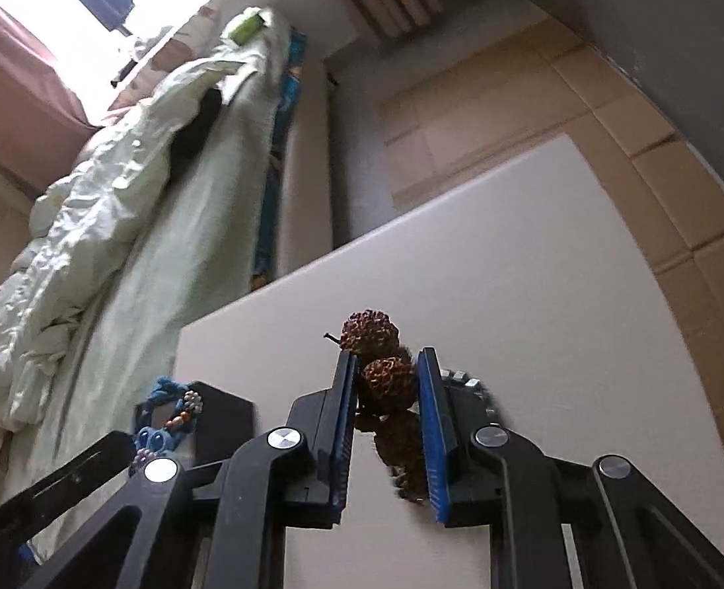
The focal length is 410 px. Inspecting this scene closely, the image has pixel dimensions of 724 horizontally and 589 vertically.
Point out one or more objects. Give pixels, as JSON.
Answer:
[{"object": "brown seed-bead bracelet", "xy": [383, 373]}]

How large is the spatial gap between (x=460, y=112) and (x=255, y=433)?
100.0 cm

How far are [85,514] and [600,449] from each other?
615 millimetres

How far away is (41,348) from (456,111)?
4.160 feet

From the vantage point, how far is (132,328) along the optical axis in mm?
541

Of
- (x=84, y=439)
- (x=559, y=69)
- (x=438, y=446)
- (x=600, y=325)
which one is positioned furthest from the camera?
(x=559, y=69)

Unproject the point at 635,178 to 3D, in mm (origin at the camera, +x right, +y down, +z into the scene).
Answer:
(527, -215, 630)

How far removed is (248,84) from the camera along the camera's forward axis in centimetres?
84.7

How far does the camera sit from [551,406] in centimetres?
18.7

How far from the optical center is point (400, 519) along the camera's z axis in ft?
0.679

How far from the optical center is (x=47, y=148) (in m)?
1.532

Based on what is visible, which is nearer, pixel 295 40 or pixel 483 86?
pixel 483 86

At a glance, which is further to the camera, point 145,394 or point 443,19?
point 443,19

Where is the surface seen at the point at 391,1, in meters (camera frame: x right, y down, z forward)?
(0.095, -1.064, 1.202)

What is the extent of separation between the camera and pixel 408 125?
1.120 m

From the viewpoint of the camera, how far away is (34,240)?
3.998ft

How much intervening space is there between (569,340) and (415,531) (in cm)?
13.5

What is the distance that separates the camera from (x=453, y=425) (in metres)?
0.086
